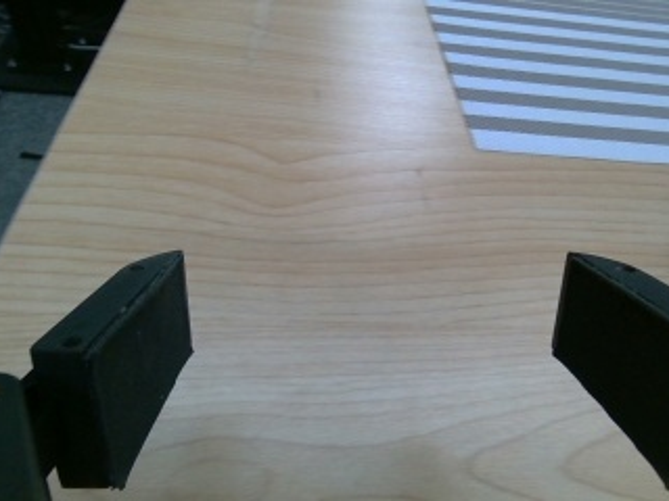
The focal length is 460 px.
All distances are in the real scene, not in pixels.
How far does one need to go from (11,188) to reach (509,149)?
3.842 feet

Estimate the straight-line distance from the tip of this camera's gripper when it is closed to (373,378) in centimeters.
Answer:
3.9

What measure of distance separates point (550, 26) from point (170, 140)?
255mm

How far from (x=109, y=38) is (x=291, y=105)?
0.337ft

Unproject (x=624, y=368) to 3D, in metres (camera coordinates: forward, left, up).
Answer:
(0.076, -0.049, -0.020)

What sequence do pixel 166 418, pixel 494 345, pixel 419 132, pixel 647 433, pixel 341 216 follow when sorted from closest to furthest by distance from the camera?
pixel 647 433 < pixel 166 418 < pixel 494 345 < pixel 341 216 < pixel 419 132

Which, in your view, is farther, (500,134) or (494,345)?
(500,134)

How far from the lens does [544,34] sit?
0.938 feet

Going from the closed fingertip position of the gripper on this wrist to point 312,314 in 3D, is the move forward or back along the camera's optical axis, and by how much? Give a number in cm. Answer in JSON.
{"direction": "forward", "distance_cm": 3.4}

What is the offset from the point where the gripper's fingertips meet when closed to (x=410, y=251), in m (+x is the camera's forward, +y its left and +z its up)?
(0.054, -0.019, 0.007)

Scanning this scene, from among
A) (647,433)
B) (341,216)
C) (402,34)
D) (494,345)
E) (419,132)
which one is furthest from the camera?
(402,34)

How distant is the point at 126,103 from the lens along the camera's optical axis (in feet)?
0.65

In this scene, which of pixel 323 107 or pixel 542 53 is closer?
pixel 323 107

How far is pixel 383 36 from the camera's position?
259mm

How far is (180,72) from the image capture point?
21.7 cm

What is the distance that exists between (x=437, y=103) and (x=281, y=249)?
0.396 ft

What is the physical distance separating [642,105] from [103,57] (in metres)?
0.28

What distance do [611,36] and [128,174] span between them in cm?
30.9

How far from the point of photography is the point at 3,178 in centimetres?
105.1

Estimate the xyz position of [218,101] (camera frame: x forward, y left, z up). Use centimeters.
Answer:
(20.6, 5.3, 6.8)

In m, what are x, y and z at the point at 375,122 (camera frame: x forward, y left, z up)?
(0.211, -0.019, 0.060)

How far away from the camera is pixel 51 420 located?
0.06 m

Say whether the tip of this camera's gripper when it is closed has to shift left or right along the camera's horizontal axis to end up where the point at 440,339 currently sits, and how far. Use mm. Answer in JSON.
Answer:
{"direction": "right", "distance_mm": 25}

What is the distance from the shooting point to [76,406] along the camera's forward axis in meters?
0.06

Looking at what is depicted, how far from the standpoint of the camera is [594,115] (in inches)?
9.29

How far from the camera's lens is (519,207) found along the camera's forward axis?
0.618 ft

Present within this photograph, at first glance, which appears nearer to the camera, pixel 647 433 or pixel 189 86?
pixel 647 433
